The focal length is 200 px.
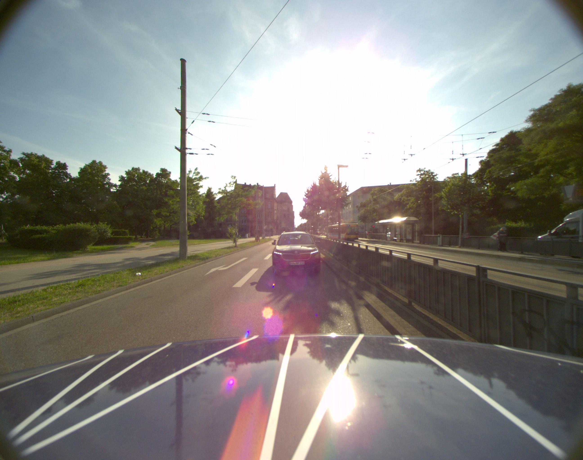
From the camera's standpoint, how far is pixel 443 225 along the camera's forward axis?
30678 mm

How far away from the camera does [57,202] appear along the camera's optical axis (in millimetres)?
24946

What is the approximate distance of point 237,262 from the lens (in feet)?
38.6

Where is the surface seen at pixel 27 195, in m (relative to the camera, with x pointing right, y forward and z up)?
(-34.92, 26.91, 4.81)

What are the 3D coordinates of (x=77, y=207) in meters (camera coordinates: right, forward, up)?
(-28.59, 27.17, 3.32)

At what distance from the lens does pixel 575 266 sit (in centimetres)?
820

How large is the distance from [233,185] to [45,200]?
24.5m

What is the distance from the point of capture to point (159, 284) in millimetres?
6939

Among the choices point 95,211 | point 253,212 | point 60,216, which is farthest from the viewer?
point 253,212

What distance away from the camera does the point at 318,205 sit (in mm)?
15719

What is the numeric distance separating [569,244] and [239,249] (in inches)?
823

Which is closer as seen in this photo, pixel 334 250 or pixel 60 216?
pixel 334 250

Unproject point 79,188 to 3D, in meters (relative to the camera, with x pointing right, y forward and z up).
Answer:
(-31.08, 29.90, 6.41)

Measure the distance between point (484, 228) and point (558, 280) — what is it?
2671 cm

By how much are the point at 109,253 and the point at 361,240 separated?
31.0 meters

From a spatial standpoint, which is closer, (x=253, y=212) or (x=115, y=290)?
(x=115, y=290)

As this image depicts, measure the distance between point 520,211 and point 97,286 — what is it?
136ft

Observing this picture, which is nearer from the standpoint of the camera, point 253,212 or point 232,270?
point 232,270

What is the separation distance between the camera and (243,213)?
65.0m

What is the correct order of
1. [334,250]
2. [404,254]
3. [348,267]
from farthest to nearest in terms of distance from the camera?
[404,254] → [334,250] → [348,267]

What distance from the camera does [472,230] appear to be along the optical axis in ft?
95.2

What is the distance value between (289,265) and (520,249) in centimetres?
1521

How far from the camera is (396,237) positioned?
31.8 m
